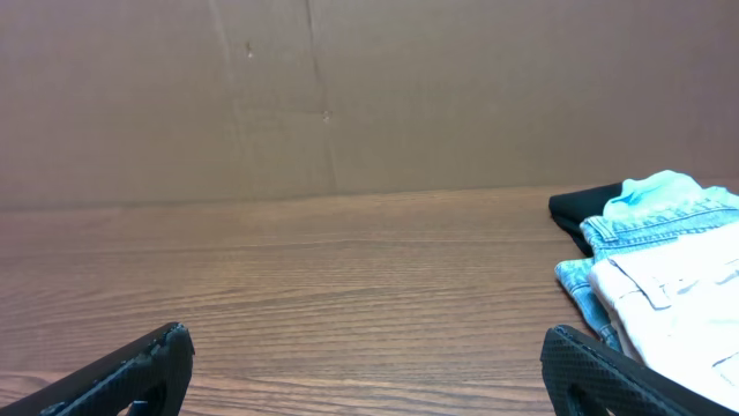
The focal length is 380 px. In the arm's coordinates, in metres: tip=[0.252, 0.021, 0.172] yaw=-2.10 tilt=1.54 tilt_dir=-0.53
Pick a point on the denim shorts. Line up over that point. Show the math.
Denim shorts: pixel (625, 235)
Where the gripper would land: below the image
Gap right in the image ≈ 0.242 m
Gap up in the image ≈ 0.248 m
Image right, in the arm's axes = (cos(yaw), sin(yaw)) = (cos(-2.10), sin(-2.10)) = (-0.505, -0.863)
Image up, in the arm's axes = (-sin(yaw), cos(yaw)) = (0.863, -0.505)
Move = gap right · image right + gap up · image up = 0.242 · (-0.505, -0.863) + 0.248 · (0.863, -0.505) = (0.092, -0.334) m
Goal = tip + move = (0.252, 0.021) + (0.092, -0.334) = (0.344, -0.313) m
Distance to move = √(0.092² + (-0.334)²) = 0.346 m
Lined up before the move (within 0.02 m)? 0.346 ≥ 0.02, so no
